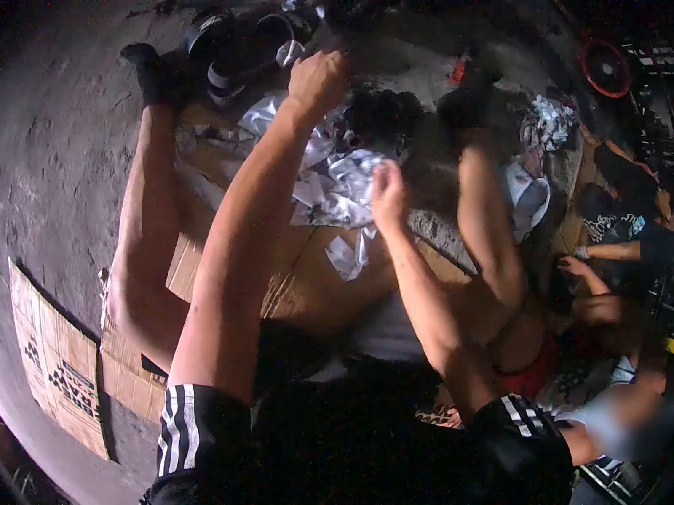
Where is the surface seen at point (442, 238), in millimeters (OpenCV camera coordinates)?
(258, -35, 596)

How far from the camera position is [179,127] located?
41.8 centimetres

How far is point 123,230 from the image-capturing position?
34.2 cm

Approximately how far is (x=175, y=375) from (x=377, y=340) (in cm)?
41.4

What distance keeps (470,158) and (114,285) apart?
0.766 meters

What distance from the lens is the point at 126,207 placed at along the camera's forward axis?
1.125 feet

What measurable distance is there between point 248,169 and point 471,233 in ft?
1.540

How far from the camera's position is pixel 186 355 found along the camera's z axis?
6.92 inches

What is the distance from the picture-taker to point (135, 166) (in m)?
0.346

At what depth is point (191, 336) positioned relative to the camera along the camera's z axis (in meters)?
0.185

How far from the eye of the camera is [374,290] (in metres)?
0.535

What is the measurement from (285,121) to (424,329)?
372 mm

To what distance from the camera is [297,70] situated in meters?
0.300

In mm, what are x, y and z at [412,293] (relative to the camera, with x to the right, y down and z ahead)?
(129, 70, 430)

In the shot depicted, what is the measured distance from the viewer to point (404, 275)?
0.444 m

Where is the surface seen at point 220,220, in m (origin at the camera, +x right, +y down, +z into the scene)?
(-0.108, -0.030, 0.223)
